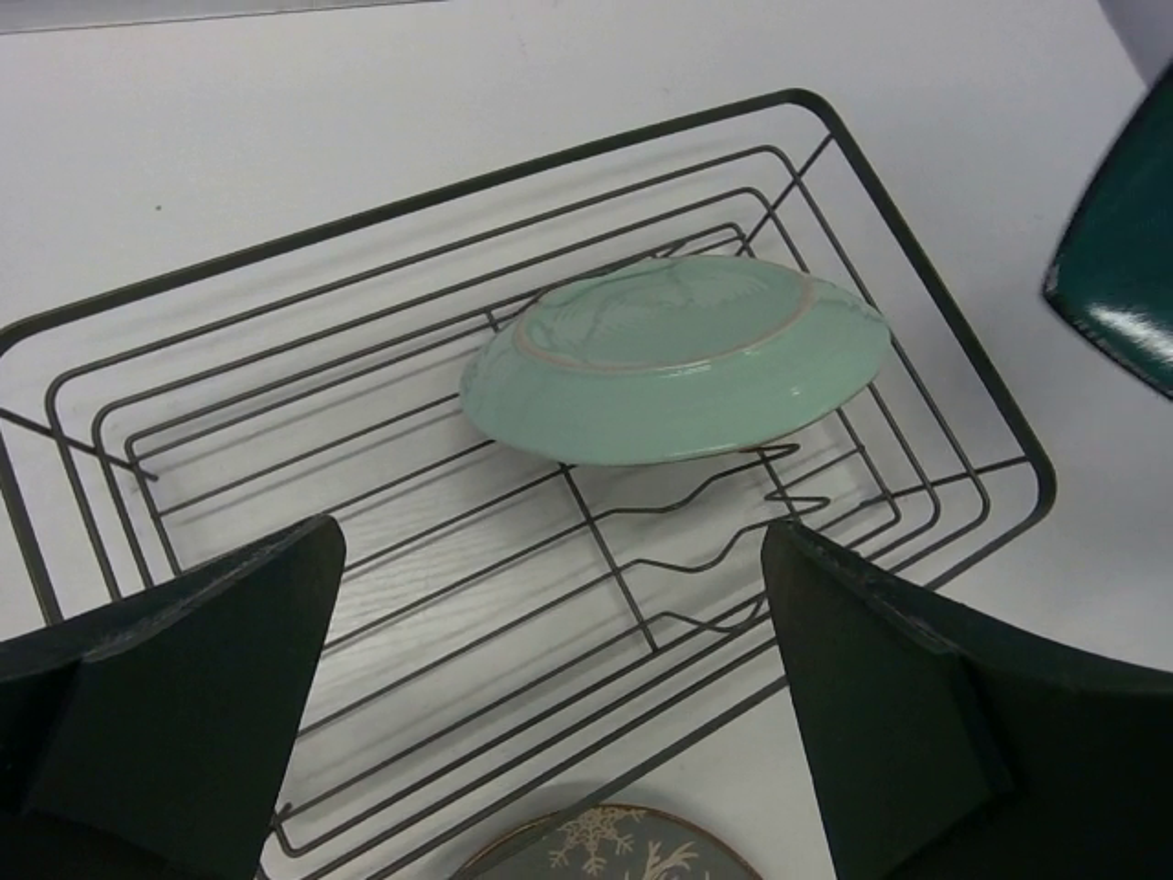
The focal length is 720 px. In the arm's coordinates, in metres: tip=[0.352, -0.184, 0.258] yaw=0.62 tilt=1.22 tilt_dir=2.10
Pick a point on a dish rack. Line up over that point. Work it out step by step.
Dish rack: at (543, 618)
Where the gripper would land: (465, 630)
Error right in the picture: about 0.040 m
Error up in the picture: about 0.007 m
Picture right, in the arm's axes = (cos(yaw), sin(yaw)) = (cos(0.62), sin(0.62)) = (0.814, 0.581)
Picture up, in the arm's axes = (-sin(yaw), cos(yaw)) = (-0.581, 0.814)
Move = error right * picture right + error up * picture up = 0.040 * (0.814, 0.581) + 0.007 * (-0.581, 0.814) = (0.028, 0.029) m
Goal = tip + move = (0.352, -0.184) + (0.028, 0.029) = (0.380, -0.155) m
Length of the move = sqrt(0.028^2 + 0.029^2) = 0.040 m
Lined up to begin with (within 0.02 m)? 0.040 >= 0.02, so no
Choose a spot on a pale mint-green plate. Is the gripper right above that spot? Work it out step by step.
Pale mint-green plate: at (649, 362)
Where the gripper would land: (465, 630)
Error right in the picture: about 0.054 m
Error up in the picture: about 0.088 m
Picture right, in the arm's axes = (cos(yaw), sin(yaw)) = (cos(0.62), sin(0.62)) = (0.814, 0.581)
Picture up, in the arm's axes = (-sin(yaw), cos(yaw)) = (-0.581, 0.814)
Move = error right * picture right + error up * picture up = 0.054 * (0.814, 0.581) + 0.088 * (-0.581, 0.814) = (-0.007, 0.103) m
Goal = tip + move = (0.352, -0.184) + (-0.007, 0.103) = (0.345, -0.081) m
Length of the move = sqrt((-0.007)^2 + 0.103^2) = 0.103 m
Lined up (within 0.02 m)? 0.103 >= 0.02, so no
